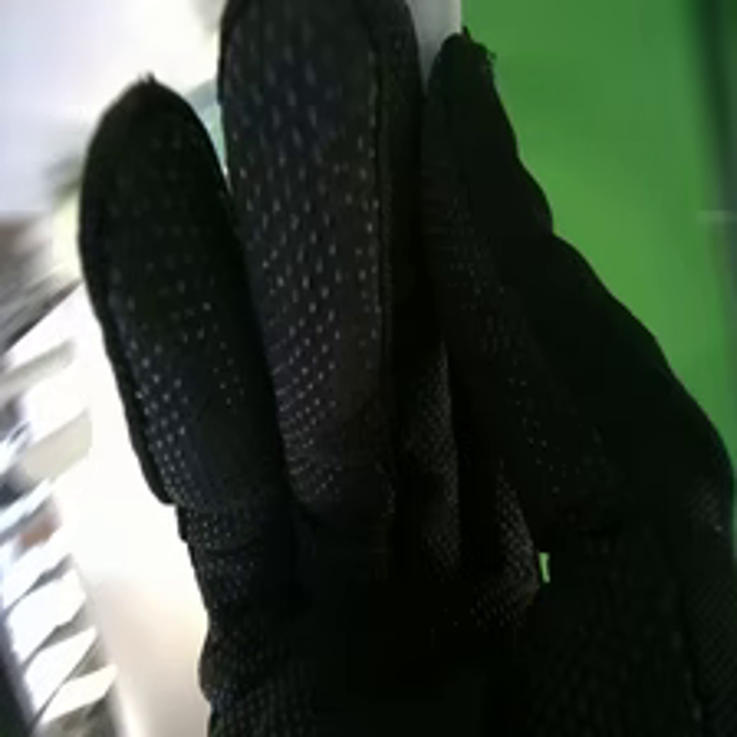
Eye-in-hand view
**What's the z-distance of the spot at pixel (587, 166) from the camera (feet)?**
3.5 ft.

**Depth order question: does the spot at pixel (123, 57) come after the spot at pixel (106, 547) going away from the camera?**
No.

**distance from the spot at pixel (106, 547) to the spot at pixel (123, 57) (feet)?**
11.2 ft.

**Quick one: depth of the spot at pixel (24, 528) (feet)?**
11.3 ft.

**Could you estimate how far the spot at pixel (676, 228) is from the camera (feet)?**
3.4 ft.

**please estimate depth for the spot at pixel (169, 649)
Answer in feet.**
9.5 ft.

